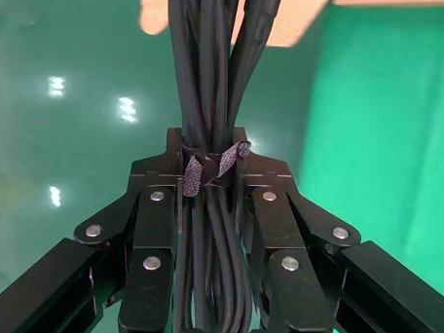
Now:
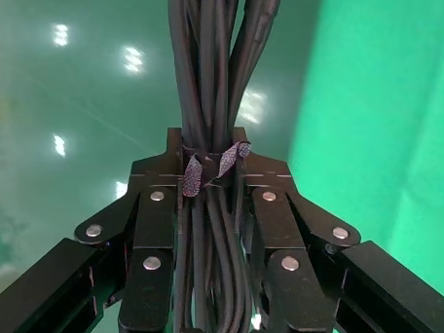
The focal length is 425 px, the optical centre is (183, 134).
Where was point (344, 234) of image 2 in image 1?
on the gripper
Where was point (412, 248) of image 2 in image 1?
hidden
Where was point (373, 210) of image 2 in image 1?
hidden
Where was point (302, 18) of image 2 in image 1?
[298, 104]
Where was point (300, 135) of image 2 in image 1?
hidden
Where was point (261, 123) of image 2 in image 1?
hidden
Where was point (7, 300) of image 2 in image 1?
on the gripper
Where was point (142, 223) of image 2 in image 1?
on the gripper
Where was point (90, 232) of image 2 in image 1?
on the gripper
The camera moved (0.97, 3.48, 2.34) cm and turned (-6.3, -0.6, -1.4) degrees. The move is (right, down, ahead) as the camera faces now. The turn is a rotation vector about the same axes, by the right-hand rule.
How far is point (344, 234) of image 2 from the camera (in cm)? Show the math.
In image 1: it moves with the camera, so can't triangulate
Depth by eye ≈ 10.9 cm
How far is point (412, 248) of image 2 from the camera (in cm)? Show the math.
In image 1: hidden, so can't triangulate
Depth by eye ≈ 36.8 cm
